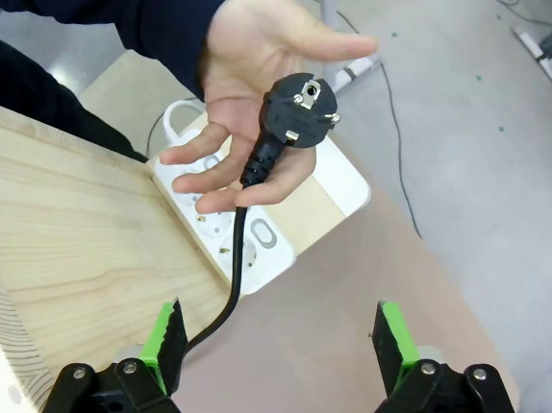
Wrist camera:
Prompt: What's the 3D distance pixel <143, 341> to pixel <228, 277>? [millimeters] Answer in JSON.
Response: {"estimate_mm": 164}

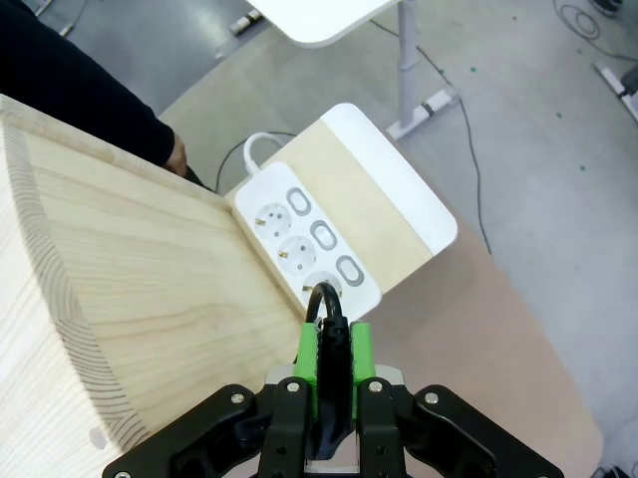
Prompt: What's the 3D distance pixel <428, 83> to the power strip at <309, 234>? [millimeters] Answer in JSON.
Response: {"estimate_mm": 1285}

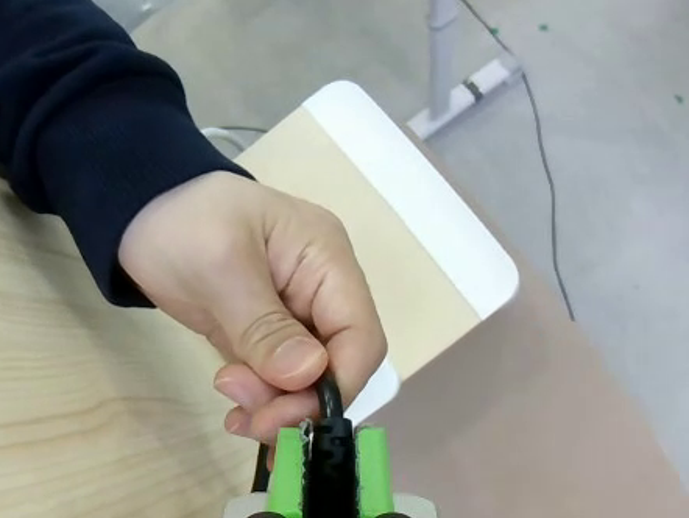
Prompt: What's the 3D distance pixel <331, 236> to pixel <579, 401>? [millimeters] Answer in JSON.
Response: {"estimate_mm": 294}

